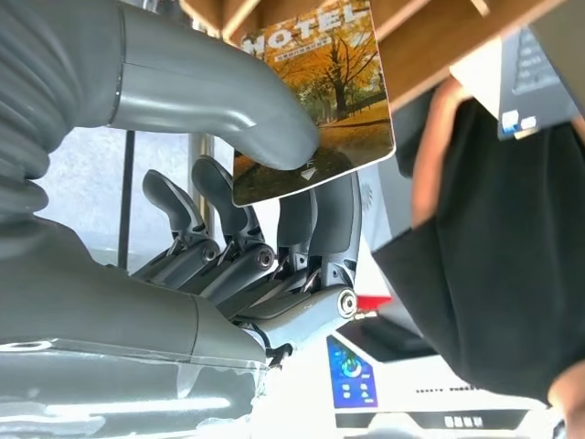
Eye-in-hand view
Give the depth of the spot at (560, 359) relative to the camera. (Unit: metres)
0.576 metres
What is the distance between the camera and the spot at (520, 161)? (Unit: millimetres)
653 millimetres
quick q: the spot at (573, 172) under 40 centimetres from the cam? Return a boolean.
false
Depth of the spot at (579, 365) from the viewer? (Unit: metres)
0.562 metres
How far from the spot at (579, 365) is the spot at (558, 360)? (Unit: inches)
1.1 inches
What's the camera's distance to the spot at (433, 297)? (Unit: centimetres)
70.4 centimetres
